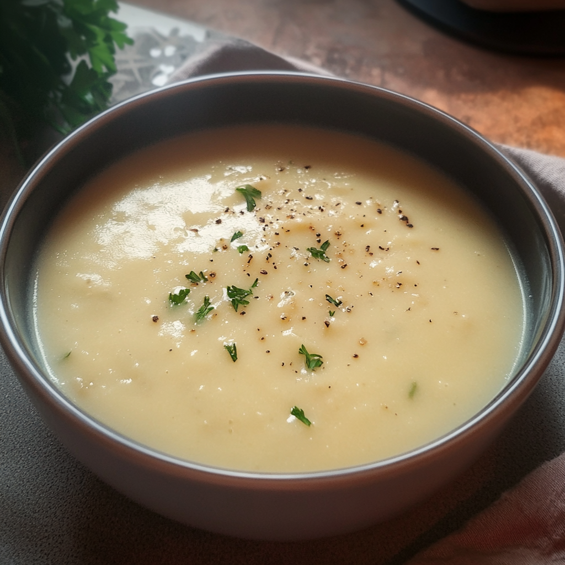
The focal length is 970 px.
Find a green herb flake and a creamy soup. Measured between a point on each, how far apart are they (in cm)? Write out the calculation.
Green herb flake: at (240, 295), depth ≈ 28.5 cm
Creamy soup: at (278, 302), depth ≈ 28.6 cm
Offset in the image plane ≈ 1.2 cm
Depth offset = 28.6 - 28.5 = 0.1 cm
Total distance = sqrt(offset in the image plane^2 + depth offset^2) = sqrt(1.2^2 + 0.1^2) = 1.2 cm
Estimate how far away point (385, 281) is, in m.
0.293
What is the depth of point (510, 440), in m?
0.274
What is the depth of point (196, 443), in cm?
25.3
